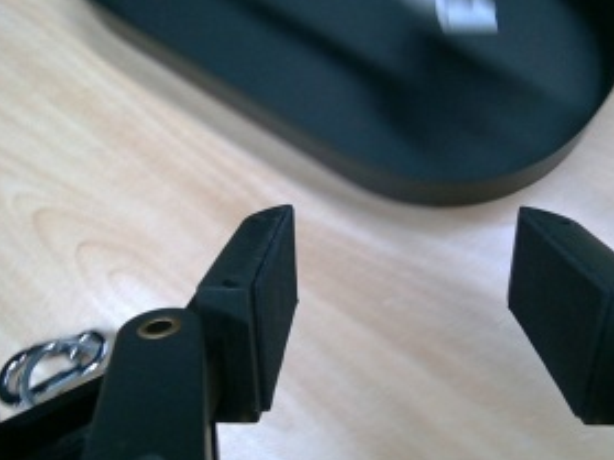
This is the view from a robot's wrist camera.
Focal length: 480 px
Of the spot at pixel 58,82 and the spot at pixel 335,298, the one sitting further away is the spot at pixel 58,82.
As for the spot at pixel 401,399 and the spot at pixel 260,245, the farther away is the spot at pixel 401,399.
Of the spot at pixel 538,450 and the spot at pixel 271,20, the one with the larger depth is the spot at pixel 271,20.
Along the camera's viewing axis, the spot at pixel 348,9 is 24cm out.
